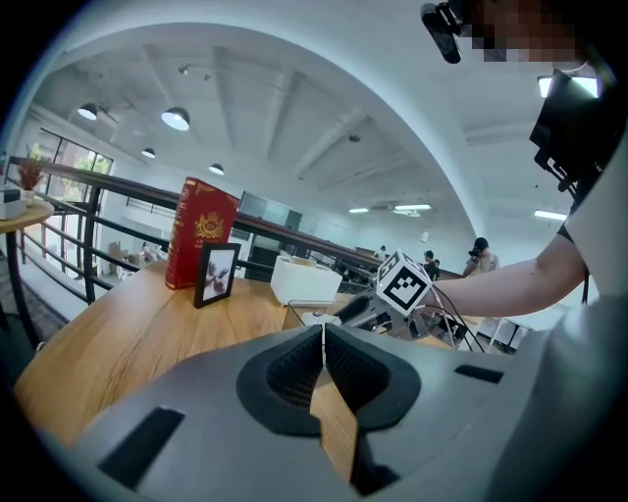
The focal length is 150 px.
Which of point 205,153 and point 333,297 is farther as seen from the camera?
point 205,153

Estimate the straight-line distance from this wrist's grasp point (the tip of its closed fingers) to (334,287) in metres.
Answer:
0.437

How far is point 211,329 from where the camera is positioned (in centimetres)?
24.4

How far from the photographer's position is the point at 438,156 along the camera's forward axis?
1.263 metres

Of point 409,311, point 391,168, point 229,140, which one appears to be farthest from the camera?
point 229,140

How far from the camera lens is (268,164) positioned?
209.75 inches

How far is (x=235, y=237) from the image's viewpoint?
4666 mm

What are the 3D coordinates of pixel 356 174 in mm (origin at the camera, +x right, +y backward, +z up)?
(1232, -4412, 2515)

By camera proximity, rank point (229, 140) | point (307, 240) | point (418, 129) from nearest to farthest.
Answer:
point (307, 240) < point (418, 129) < point (229, 140)

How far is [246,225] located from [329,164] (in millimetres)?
4789

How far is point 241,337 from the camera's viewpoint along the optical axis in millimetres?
263

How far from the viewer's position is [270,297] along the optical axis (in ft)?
1.618

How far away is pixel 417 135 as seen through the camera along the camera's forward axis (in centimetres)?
105.9

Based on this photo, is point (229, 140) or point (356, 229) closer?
point (229, 140)

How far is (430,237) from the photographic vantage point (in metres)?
4.519

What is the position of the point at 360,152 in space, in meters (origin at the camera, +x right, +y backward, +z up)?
(1.127, -3.482, 2.668)

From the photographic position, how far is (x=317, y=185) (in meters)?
6.123

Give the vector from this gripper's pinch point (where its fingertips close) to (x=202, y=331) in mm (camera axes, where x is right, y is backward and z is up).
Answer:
(-235, -117, -105)

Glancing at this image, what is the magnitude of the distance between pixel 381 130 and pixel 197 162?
6476 mm

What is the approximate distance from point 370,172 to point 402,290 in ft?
15.634

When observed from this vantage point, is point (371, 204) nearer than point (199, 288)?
No

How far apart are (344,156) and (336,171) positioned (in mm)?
953

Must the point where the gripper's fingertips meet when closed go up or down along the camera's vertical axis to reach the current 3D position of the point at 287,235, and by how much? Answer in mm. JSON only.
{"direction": "up", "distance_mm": 139}

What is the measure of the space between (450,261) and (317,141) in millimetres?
5645

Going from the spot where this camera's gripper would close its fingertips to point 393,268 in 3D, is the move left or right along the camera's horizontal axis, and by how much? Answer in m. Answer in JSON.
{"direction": "right", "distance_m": 0.105}

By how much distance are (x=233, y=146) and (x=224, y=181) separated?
1448 mm

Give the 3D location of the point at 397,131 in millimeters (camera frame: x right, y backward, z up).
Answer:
(774, -1116, 1173)
